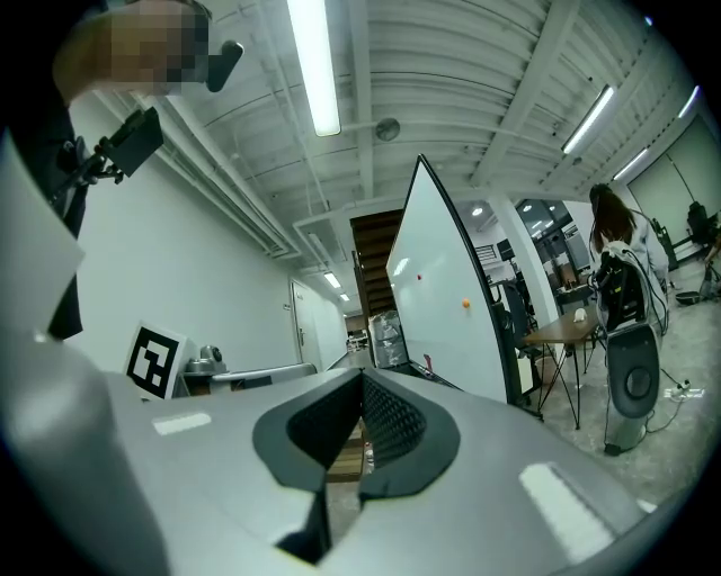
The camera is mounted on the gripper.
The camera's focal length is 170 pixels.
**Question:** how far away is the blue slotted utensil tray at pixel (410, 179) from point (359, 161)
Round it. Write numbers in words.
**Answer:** No blue slotted utensil tray visible

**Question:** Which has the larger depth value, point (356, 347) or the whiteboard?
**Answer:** Point (356, 347)

